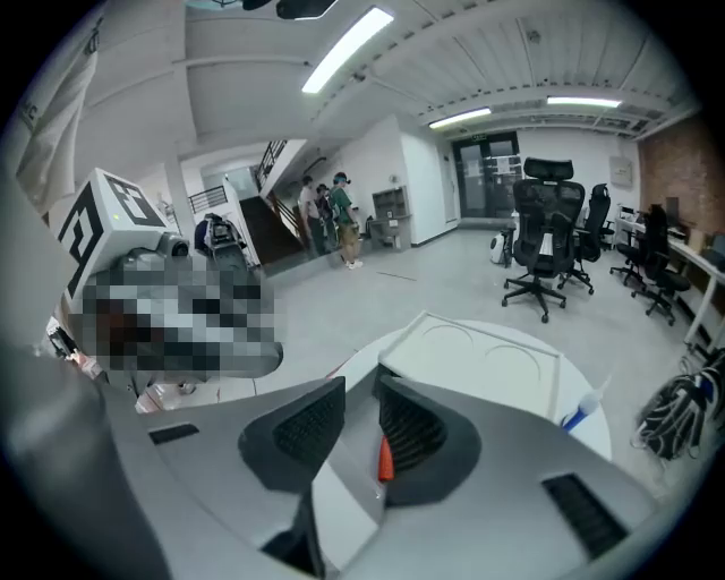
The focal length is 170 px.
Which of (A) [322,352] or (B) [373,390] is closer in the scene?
(B) [373,390]

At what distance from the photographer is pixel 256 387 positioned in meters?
1.083

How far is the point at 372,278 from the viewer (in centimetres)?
243.0

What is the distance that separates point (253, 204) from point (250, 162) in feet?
6.885

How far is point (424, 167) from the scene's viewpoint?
2.946m

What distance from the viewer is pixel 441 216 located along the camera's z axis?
3.689 meters

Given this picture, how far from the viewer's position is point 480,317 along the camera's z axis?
4.094 ft

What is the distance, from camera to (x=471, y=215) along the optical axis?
4.185 meters

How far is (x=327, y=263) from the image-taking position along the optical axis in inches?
129.01

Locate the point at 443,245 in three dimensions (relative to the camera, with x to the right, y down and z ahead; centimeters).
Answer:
(165.3, -99.8, 319.8)

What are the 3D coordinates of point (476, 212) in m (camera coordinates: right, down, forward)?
(3.238, -2.324, 4.041)

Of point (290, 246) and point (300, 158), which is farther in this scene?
point (290, 246)

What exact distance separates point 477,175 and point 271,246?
6085mm

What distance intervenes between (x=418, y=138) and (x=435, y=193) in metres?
1.222

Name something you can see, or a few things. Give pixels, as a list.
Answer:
- red handle (386, 457)

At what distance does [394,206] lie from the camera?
314.4 cm

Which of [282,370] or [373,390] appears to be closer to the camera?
[373,390]

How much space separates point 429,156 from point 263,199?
6334mm
